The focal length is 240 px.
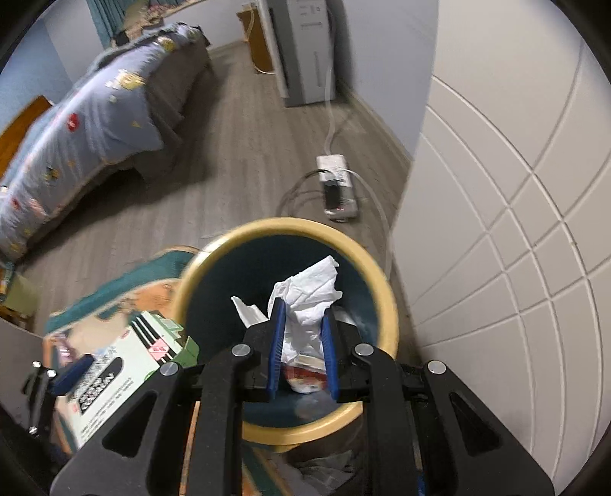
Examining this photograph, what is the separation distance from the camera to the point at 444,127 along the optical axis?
210 millimetres

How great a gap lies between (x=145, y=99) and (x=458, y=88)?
80.5cm

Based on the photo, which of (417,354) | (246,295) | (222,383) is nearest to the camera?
(222,383)

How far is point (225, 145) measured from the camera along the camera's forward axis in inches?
32.75

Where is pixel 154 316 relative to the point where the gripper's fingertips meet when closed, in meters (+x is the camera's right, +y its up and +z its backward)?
(-0.118, -0.016, -0.025)

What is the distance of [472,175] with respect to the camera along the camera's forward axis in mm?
187

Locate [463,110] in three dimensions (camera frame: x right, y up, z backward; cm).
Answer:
(16.3, 14.2, -16.5)

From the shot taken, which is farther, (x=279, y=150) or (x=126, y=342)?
(x=279, y=150)

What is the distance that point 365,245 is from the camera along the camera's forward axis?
55.5 centimetres

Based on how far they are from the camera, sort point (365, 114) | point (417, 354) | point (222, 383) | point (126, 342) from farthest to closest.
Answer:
point (365, 114) → point (417, 354) → point (126, 342) → point (222, 383)

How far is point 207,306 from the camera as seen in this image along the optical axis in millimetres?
299

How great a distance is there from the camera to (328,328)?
3.86 inches

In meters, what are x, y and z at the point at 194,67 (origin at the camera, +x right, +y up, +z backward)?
(-0.767, 1.302, -1.166)

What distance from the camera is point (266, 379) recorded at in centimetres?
6.9

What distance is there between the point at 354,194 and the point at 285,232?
40.1 centimetres

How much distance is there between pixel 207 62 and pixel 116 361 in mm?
2392

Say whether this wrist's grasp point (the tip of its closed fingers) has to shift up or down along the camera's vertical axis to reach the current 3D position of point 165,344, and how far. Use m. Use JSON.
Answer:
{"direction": "down", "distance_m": 0.027}

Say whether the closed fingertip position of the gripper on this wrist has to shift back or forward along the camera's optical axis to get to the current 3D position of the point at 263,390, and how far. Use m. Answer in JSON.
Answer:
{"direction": "back", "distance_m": 0.064}

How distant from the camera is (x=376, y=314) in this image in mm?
236

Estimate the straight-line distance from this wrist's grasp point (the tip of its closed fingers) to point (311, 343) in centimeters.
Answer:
2.6

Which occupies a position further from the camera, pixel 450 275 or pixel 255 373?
pixel 450 275

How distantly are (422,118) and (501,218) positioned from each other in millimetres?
423

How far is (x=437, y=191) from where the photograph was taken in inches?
10.71

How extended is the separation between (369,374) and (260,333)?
0.151ft

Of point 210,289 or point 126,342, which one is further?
point 210,289

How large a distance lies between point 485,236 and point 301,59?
93.3 centimetres

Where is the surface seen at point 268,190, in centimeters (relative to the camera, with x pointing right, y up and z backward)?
(-10.2, 17.5, -67.8)
